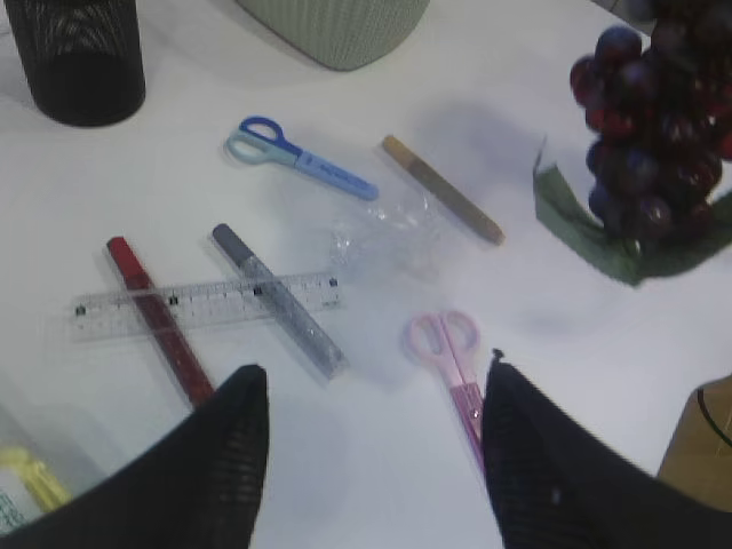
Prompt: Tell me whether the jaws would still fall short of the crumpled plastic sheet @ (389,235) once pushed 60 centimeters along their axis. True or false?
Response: False

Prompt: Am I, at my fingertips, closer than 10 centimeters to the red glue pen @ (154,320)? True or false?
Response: False

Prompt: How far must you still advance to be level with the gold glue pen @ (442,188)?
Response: Roughly 34.4 centimeters

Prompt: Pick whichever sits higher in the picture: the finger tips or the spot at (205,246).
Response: The spot at (205,246)

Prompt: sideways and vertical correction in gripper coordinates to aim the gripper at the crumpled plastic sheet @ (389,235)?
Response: Right by 1.3 centimeters and down by 6.4 centimeters

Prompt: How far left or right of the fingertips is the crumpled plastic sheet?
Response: Right by 1.3 centimeters

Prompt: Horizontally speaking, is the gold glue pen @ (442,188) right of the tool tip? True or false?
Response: True

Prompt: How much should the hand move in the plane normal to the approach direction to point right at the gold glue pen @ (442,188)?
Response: Right by 5.6 centimeters and down by 4.0 centimeters

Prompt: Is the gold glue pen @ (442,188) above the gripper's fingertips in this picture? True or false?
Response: True

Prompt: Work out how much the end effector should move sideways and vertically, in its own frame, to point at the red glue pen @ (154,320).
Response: Left by 12.8 centimeters and down by 8.2 centimeters

